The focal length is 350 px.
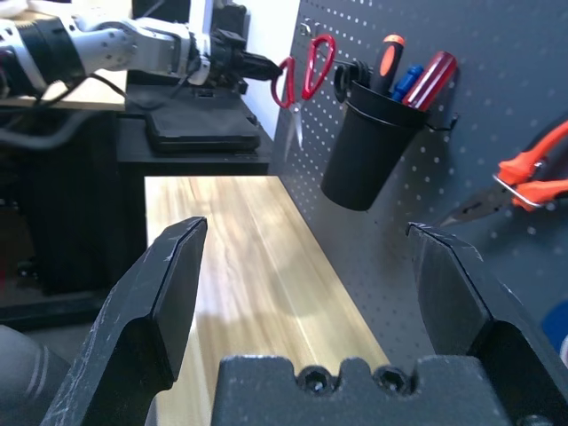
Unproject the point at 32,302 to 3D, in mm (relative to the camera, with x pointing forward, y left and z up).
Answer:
(1094, 771, -282)

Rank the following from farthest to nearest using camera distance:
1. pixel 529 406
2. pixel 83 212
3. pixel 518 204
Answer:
pixel 83 212 > pixel 518 204 > pixel 529 406

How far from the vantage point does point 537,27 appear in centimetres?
27.5

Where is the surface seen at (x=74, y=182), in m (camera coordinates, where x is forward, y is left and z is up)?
(0.881, 0.515, 0.075)

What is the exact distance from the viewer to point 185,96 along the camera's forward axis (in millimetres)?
1328

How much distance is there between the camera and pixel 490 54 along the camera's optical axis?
312mm

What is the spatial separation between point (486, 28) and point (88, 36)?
1.215 ft

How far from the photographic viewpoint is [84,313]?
40.62 inches

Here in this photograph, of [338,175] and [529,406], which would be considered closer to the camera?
[529,406]

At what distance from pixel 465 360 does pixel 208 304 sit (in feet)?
1.49

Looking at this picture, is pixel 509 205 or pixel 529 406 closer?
pixel 529 406

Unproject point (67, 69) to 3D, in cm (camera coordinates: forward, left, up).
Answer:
(33.9, 20.5, 13.8)

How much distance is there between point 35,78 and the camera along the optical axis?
0.33 m

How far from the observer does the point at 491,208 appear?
28.3 centimetres

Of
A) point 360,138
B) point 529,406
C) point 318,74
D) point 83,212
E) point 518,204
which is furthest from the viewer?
point 83,212

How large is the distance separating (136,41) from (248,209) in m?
0.38

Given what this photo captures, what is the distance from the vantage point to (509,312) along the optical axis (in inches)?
3.03

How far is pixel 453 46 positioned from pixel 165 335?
385mm

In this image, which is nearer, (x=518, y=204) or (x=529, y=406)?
(x=529, y=406)

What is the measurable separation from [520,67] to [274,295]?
396 mm

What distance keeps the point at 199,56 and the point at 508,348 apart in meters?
0.41

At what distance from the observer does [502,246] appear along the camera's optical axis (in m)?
0.31

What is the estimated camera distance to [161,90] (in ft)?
4.39
